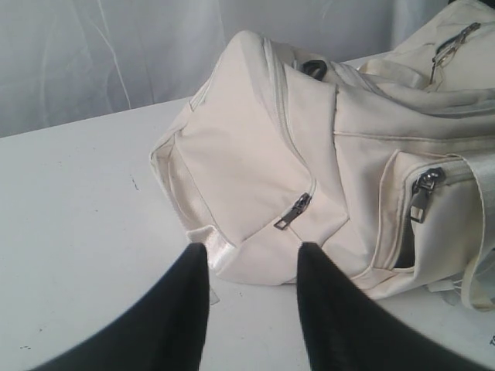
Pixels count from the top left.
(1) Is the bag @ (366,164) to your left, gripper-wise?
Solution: no
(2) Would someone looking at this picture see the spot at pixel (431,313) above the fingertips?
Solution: No.
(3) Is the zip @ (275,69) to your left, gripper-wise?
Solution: no
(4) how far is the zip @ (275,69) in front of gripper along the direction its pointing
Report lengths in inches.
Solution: Estimated 8 in.
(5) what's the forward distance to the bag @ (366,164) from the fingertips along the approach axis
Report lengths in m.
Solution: Approximately 0.13 m.
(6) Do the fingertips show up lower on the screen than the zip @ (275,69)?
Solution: Yes.
